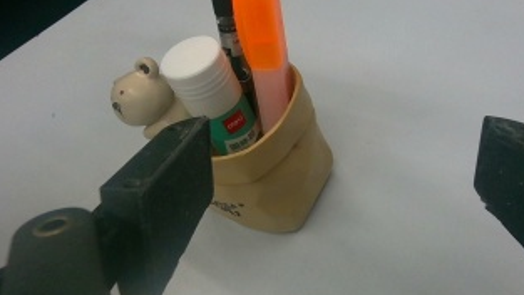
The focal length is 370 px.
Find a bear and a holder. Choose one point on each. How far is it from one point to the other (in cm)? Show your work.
Bear: at (148, 104), depth ≈ 15.4 cm
Holder: at (270, 178), depth ≈ 16.0 cm
Difference in the image plane ≈ 6.0 cm
Depth difference = 16.0 - 15.4 = 0.6 cm
Straight-line distance = √(difference in the image plane² + depth difference²) = √(6.0² + 0.6²) = 6.0 cm
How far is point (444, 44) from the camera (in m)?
0.264
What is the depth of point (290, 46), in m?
0.312
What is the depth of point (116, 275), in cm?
6.5
